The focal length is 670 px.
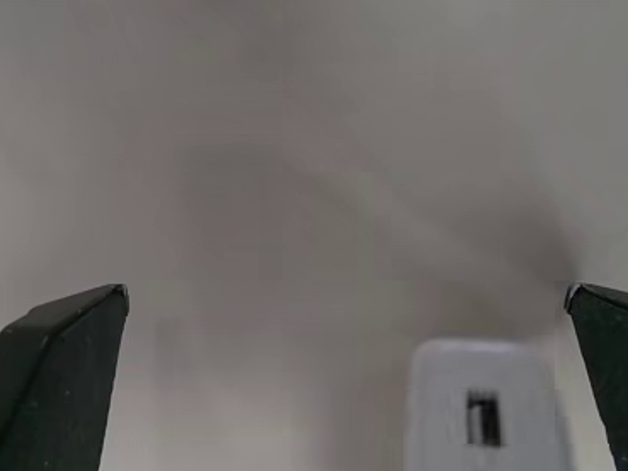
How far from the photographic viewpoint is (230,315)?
113mm

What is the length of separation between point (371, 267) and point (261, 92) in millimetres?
33

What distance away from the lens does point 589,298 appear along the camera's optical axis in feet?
0.305

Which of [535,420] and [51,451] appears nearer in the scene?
[51,451]

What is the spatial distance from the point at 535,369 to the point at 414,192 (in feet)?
0.102

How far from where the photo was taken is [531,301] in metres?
0.108

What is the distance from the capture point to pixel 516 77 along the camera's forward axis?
9.1 centimetres

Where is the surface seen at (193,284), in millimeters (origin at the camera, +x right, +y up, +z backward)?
(-20, -8, -111)

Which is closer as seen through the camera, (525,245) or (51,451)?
(51,451)

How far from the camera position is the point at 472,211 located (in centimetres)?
10.1

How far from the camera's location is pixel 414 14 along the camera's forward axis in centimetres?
8.8

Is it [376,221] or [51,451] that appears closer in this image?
[51,451]

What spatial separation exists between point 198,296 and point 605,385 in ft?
0.206

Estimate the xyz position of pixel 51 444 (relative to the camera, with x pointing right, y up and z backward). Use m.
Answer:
(-0.028, -0.023, -0.070)

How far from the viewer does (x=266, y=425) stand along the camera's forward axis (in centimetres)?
12.3

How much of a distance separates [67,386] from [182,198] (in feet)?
0.122

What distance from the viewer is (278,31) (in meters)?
0.089

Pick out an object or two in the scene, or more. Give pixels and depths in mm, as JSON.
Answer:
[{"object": "white charger", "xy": [487, 441], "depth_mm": 93}]
